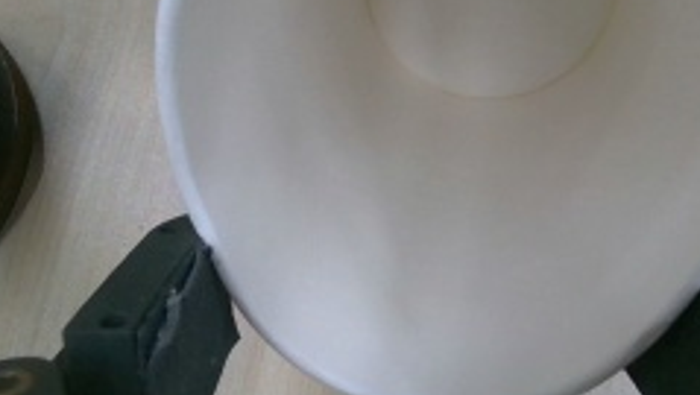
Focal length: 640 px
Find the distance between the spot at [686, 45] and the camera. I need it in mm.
75mm.
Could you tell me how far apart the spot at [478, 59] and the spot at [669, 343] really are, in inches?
2.1in.
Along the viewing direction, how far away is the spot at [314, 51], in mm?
96mm.
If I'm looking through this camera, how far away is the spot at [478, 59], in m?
0.107m.
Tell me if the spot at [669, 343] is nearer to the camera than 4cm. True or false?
False.
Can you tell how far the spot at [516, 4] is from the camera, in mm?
102mm.
